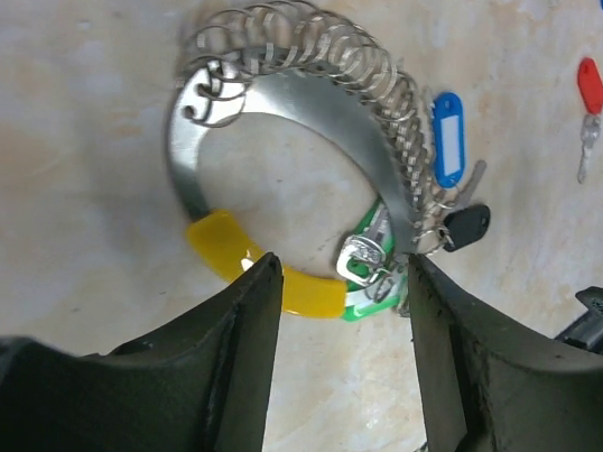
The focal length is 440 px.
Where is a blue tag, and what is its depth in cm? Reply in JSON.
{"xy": [447, 119], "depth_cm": 21.7}
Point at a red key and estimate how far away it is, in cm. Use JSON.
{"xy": [590, 82], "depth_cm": 31.1}
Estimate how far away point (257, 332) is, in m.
0.104
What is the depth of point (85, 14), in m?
0.116
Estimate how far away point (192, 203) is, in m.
0.147
